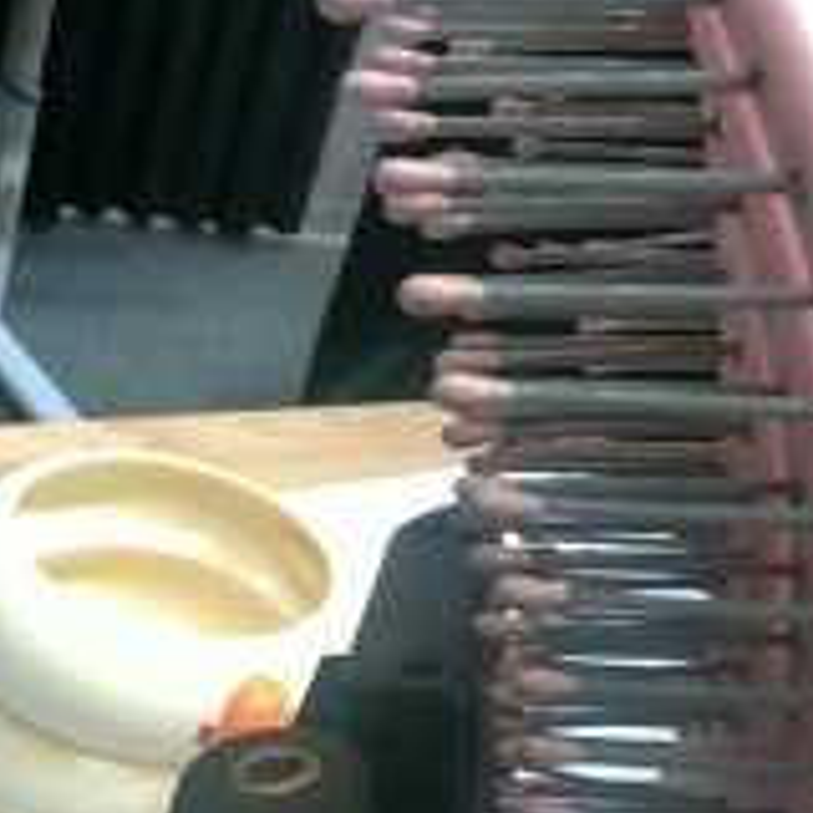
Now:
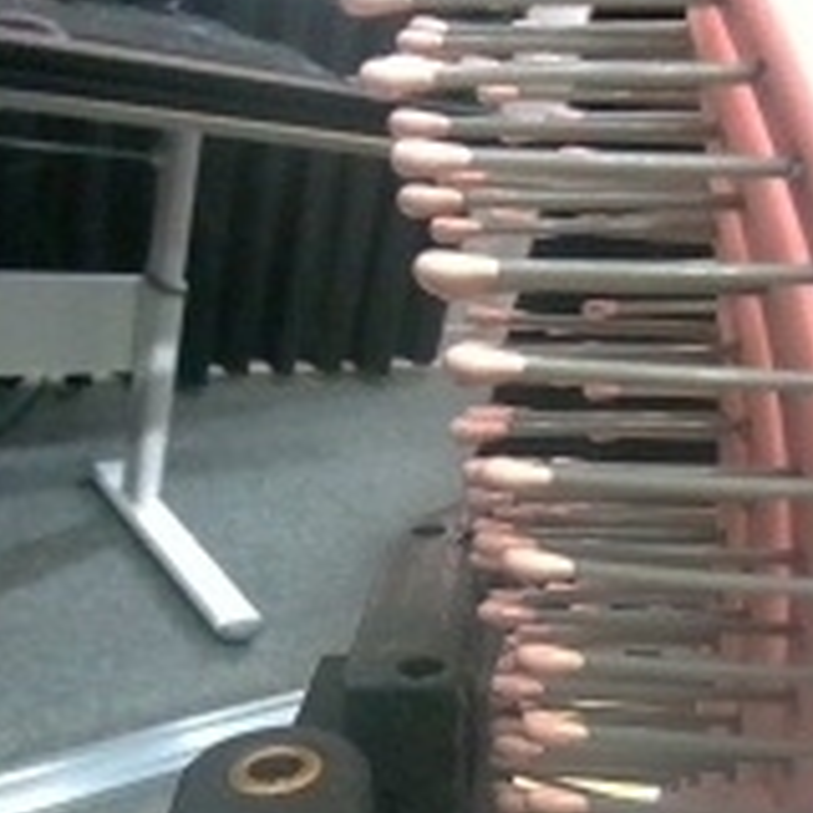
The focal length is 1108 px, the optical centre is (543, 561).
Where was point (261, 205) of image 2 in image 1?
[129, 30]
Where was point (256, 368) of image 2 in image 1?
[112, 215]
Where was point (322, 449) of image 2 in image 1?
[175, 299]
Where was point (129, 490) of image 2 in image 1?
out of view
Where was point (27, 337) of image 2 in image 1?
out of view
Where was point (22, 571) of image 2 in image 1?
out of view
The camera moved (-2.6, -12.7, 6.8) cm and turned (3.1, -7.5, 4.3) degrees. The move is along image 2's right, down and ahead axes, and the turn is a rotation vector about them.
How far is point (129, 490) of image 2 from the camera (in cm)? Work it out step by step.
Same point in image 1: out of view, so can't triangulate
Depth ~ 175.5 cm
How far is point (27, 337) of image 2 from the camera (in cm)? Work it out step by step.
Same point in image 1: out of view, so can't triangulate
Depth ~ 156.4 cm
